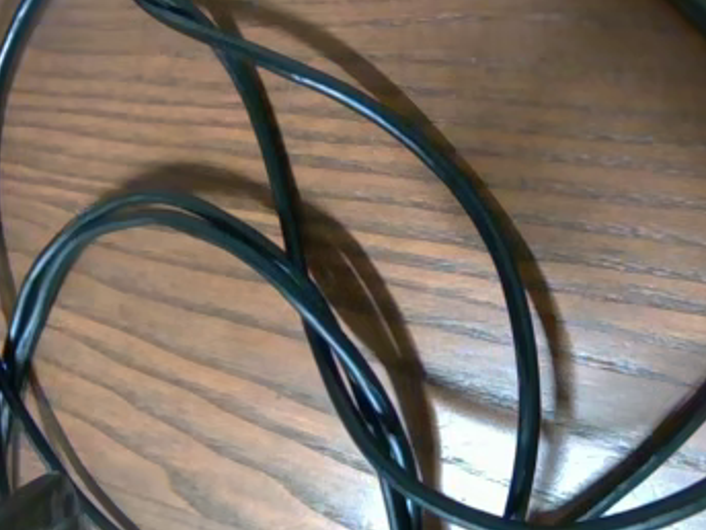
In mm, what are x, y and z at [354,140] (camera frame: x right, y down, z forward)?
(1, -30, 165)

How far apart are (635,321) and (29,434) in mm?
192

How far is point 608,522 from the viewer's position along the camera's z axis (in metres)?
0.117

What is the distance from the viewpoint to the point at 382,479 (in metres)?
0.155

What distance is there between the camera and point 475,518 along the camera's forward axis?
0.131 meters

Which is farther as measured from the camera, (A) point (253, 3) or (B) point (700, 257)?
(A) point (253, 3)

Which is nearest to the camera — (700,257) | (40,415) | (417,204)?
(700,257)

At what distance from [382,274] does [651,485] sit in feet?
0.253

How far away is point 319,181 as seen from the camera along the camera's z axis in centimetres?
17.0

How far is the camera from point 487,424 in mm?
155

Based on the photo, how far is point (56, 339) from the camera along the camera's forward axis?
8.81 inches

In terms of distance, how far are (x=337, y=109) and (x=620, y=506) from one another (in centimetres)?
11.3

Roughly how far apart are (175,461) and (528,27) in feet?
0.512

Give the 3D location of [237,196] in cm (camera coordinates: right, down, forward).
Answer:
(-3.1, -1.8, 18.3)

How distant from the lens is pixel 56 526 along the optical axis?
89 millimetres

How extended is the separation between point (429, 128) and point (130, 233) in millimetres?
100

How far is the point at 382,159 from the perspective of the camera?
0.162 meters

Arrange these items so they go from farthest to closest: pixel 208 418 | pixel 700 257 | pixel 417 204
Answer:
pixel 208 418 > pixel 417 204 > pixel 700 257

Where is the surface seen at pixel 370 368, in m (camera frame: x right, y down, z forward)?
(0.004, 0.024, 0.153)

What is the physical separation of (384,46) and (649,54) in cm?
5.9

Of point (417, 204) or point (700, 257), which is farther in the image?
point (417, 204)

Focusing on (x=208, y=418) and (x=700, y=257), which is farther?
(x=208, y=418)

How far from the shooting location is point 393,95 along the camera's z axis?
15.9 centimetres
